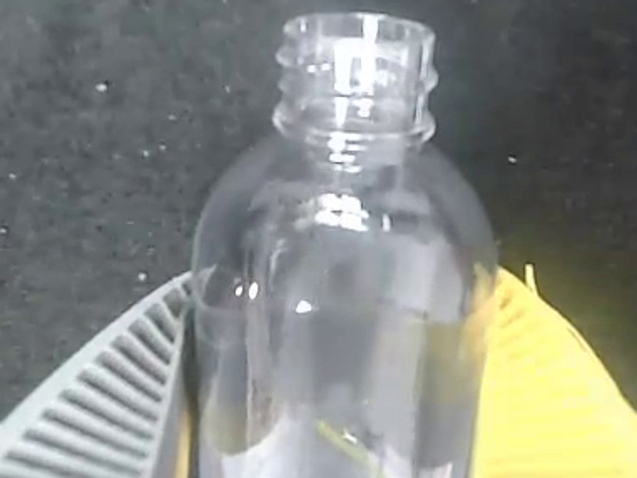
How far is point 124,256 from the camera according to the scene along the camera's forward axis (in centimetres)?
13.9

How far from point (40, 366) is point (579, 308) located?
104 mm

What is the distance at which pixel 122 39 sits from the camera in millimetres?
121

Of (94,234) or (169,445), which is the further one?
(94,234)

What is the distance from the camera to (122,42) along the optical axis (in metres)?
0.12

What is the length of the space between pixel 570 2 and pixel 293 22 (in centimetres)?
4.4

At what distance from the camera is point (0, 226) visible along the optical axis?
137mm

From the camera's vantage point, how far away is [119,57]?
4.83 inches

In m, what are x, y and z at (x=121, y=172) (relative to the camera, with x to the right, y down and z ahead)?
(-0.034, -0.012, 0.132)

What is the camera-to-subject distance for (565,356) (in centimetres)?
10.5

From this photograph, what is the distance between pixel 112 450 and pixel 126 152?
0.183 feet

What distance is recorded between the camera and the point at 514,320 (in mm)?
113

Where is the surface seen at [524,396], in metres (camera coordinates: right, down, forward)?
(0.027, 0.021, 0.101)

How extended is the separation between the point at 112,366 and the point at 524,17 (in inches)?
3.17

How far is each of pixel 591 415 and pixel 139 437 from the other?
0.06m

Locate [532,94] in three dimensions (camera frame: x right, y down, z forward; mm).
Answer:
(35, -24, 123)

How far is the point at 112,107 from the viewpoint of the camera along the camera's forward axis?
12.7 centimetres

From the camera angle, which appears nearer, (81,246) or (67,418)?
(67,418)

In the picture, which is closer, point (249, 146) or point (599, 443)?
point (599, 443)

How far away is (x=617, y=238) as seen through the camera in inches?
5.28

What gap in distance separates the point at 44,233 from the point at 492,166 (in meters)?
0.08
